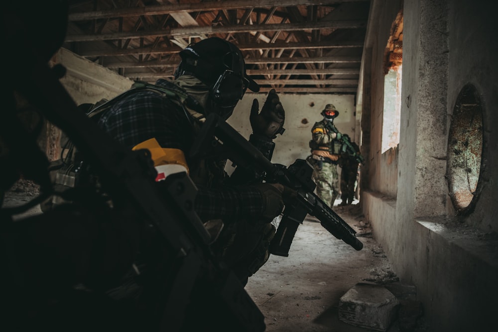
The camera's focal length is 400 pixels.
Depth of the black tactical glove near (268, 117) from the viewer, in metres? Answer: 1.6m
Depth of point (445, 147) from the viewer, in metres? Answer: 1.5m
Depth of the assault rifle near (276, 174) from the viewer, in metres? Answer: 1.3m
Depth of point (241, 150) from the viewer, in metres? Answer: 1.2m
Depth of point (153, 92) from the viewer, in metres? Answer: 1.2m
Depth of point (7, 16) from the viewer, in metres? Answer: 0.7m
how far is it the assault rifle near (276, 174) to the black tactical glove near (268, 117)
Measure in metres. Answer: 0.3m
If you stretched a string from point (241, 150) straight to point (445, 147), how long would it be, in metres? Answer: 0.8m
